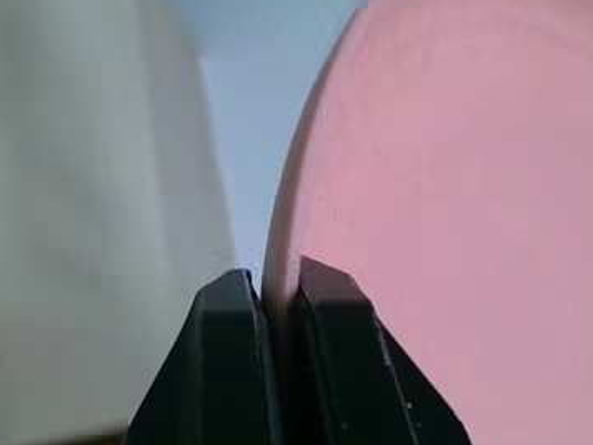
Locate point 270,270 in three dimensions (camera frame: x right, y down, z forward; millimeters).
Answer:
(-3, 6, 85)

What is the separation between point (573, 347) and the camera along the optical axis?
161 millimetres

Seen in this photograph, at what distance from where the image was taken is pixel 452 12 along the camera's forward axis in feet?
0.482

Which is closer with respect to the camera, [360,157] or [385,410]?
[385,410]

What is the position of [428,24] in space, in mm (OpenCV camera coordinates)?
(27, -41, 143)

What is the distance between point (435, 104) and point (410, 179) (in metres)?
0.019

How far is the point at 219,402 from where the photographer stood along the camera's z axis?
0.210 feet

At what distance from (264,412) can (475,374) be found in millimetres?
88

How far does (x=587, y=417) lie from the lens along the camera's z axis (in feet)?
0.512

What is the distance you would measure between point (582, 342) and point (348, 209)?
73 millimetres

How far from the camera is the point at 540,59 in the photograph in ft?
0.560

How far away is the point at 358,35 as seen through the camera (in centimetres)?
11.5

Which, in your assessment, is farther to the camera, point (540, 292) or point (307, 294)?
point (540, 292)

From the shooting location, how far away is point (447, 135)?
151mm

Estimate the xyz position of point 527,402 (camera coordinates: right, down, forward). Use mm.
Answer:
(49, 39, 147)

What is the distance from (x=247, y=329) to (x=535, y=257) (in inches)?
4.28

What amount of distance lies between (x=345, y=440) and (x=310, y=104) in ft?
0.162

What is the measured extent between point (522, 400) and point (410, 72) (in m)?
0.074

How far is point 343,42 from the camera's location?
0.109 m

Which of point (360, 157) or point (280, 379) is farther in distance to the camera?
point (360, 157)

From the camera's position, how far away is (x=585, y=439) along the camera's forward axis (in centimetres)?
15.3
